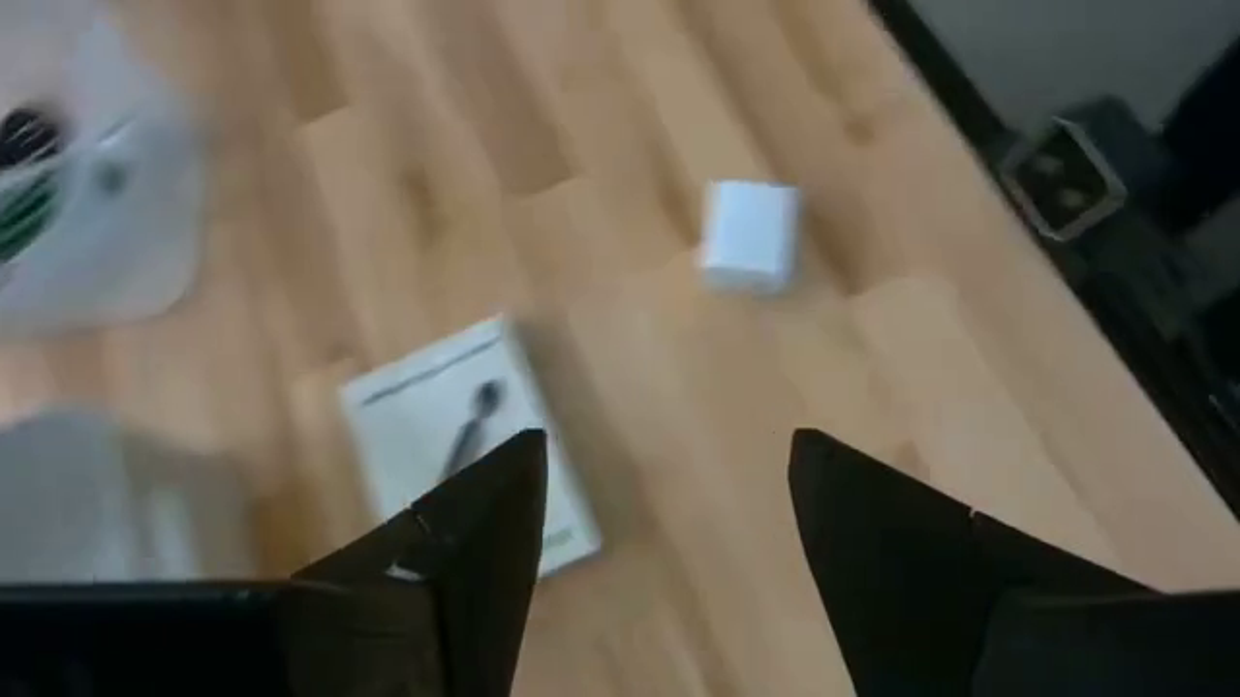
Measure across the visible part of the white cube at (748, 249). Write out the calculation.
Real span ≈ 4.7 cm
Edges: (745, 289), (755, 183)
Apparent span = √((755 − 745)² + (289 − 183)²) = 106 px
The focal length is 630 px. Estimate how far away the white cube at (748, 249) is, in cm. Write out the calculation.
Distance = focal length × real span / apparent span = 630 × 4.7 / 106 = 27.9 cm
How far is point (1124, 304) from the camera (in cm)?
28.7
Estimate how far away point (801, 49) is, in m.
0.348
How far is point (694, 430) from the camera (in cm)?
29.0
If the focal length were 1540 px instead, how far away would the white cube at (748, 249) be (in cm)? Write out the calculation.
Distance = focal length × real span / apparent span = 1540 × 4.7 / 106 = 68.3 cm
